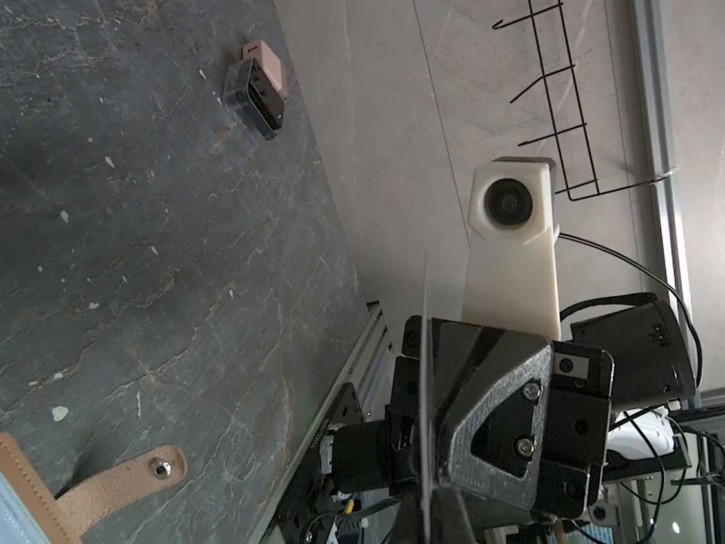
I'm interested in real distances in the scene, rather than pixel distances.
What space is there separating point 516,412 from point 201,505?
23.7 cm

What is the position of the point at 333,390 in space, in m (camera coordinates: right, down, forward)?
(-0.030, 0.128, 0.518)

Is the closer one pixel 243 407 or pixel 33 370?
pixel 33 370

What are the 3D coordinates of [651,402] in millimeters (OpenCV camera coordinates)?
(164, 69, 221)

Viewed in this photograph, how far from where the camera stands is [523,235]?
0.583ft

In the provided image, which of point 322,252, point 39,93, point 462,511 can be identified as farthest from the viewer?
point 322,252

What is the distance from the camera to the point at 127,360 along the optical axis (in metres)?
0.281

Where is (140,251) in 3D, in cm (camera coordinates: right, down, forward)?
(-13.9, -1.2, 30.7)

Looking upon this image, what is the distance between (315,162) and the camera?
24.27 inches

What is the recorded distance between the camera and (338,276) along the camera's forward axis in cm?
61.1

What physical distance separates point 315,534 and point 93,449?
8.90 inches

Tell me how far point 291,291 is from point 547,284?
332mm

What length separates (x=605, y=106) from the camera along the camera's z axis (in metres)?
0.567

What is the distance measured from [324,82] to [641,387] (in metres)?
0.593

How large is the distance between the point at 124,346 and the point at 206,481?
0.103 meters

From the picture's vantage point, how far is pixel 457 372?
156mm

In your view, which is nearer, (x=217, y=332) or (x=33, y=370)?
(x=33, y=370)

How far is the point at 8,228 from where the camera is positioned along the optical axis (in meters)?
0.238

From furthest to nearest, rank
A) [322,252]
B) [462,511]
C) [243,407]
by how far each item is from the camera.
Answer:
[322,252]
[243,407]
[462,511]

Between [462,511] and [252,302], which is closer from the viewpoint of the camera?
[462,511]

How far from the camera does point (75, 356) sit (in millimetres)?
254

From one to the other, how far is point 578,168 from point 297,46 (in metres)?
0.447

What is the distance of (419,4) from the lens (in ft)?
1.997
